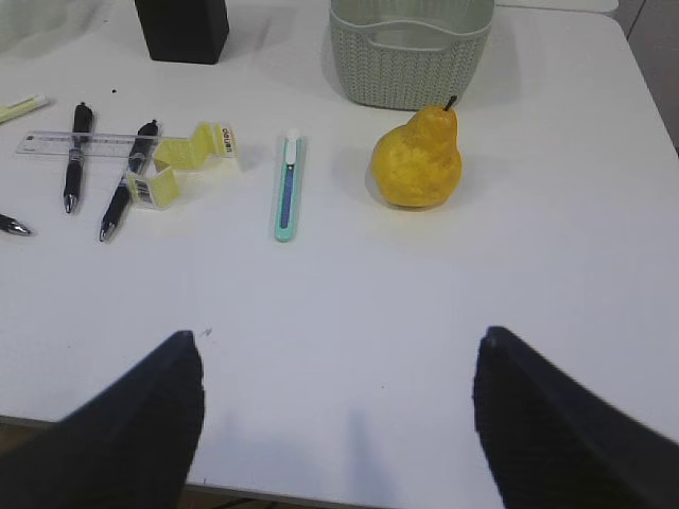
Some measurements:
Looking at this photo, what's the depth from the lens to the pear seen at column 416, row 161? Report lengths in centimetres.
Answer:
The depth is 40.3 cm.
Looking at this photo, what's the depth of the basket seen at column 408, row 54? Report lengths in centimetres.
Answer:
The depth is 46.4 cm.
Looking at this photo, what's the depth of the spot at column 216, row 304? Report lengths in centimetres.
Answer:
The depth is 38.1 cm.
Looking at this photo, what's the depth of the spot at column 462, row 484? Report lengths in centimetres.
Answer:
The depth is 30.7 cm.
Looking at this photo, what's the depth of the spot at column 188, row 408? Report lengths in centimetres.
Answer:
The depth is 10.8 cm.
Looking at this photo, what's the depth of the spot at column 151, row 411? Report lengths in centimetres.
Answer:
The depth is 8.9 cm.
